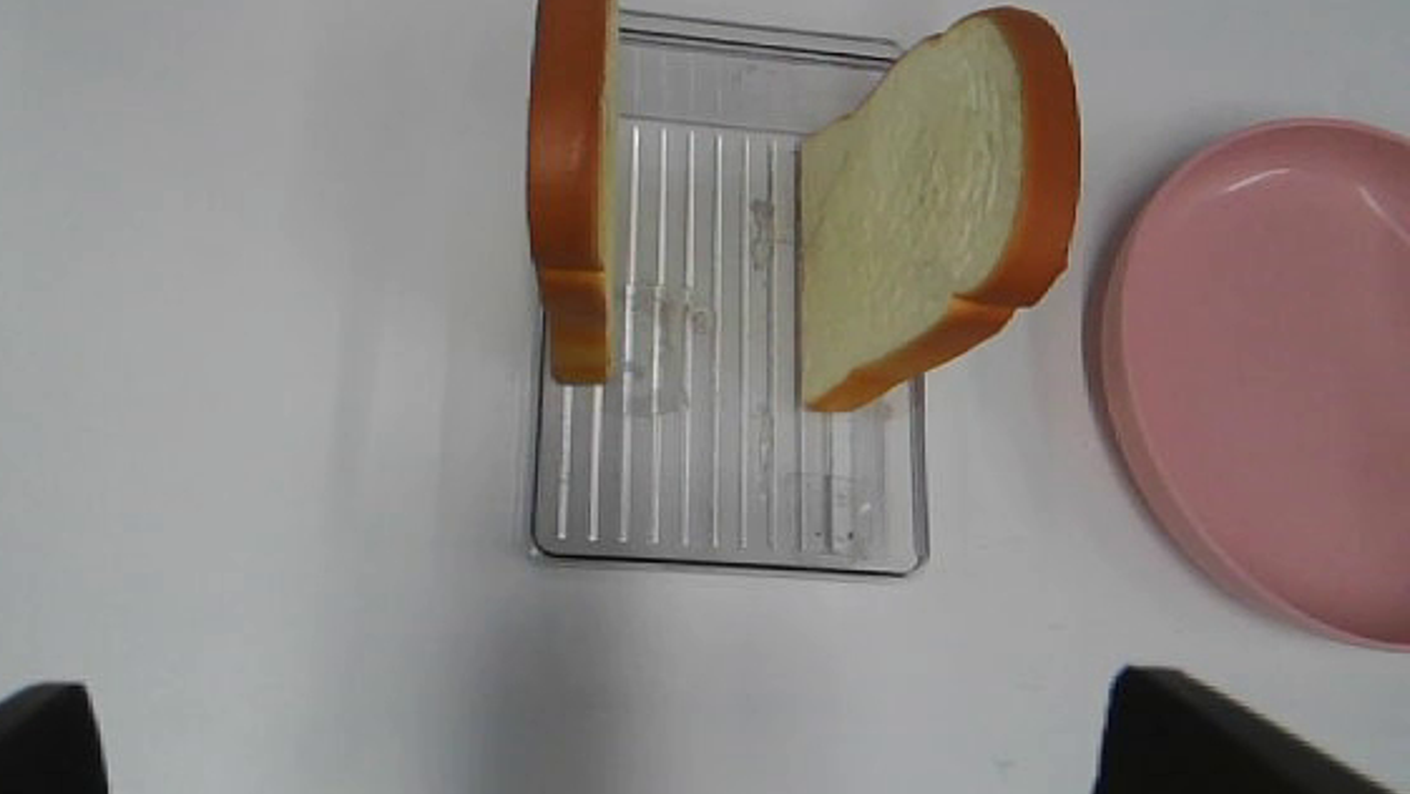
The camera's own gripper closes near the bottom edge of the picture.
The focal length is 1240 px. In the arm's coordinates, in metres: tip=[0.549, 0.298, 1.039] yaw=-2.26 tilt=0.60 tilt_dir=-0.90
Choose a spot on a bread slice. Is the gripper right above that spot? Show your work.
Bread slice: pixel (943, 189)
Where the gripper would land: (453, 727)
Offset right in the image ≈ 0.139 m
Offset up in the image ≈ 0.161 m
Image right, in the arm's axes = (cos(yaw), sin(yaw)) = (cos(-2.26), sin(-2.26)) = (-0.636, -0.772)
Image up, in the arm's axes = (-sin(yaw), cos(yaw)) = (0.772, -0.636)
Move = offset right * image right + offset up * image up = 0.139 * (-0.636, -0.772) + 0.161 * (0.772, -0.636) = (0.036, -0.210) m
Target = tip + move = (0.549, 0.298) + (0.036, -0.210) = (0.585, 0.088) m
Distance to move = sqrt(0.036^2 + (-0.210)^2) = 0.213 m
Lined up (within 0.02 m)? 0.213 >= 0.02, so no
